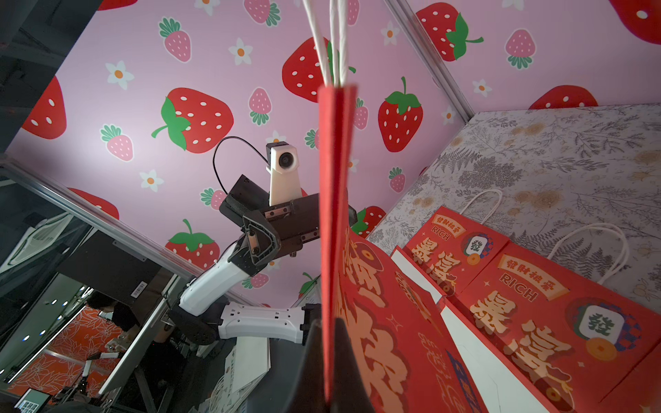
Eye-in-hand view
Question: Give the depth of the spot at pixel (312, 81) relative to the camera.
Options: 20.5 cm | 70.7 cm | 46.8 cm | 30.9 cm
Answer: 70.7 cm

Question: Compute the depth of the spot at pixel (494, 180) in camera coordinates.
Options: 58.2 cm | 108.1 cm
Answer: 58.2 cm

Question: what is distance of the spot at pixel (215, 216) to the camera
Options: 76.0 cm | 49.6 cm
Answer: 76.0 cm

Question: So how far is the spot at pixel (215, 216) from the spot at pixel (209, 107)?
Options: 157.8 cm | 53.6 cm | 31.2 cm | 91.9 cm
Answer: 31.2 cm

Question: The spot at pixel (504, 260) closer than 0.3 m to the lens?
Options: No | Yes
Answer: No

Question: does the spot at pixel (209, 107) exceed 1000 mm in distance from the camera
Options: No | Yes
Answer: No

